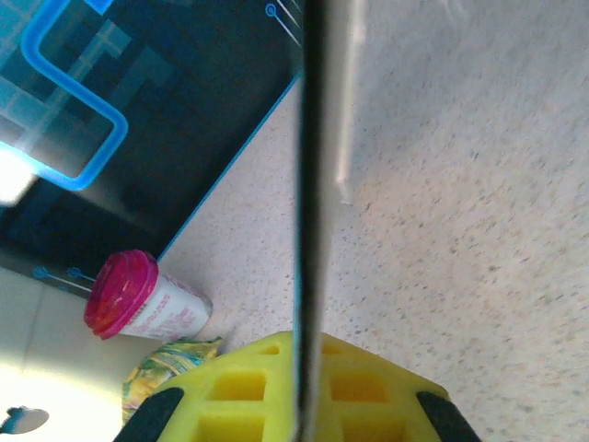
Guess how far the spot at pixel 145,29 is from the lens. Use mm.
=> Relative to the camera, the spot at pixel 145,29 sits at a depth of 471 millimeters.
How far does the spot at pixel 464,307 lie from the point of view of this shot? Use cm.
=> Along the camera's viewing axis, the spot at pixel 464,307 is 24.8 centimeters out.
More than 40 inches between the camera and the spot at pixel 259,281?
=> no
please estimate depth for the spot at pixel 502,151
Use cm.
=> The distance from the camera to the spot at pixel 502,151 is 28.4 centimeters.
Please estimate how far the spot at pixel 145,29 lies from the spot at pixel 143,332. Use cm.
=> A straight line from the spot at pixel 145,29 to the spot at pixel 143,332 would be 38.6 centimeters long.
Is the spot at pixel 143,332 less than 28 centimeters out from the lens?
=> no
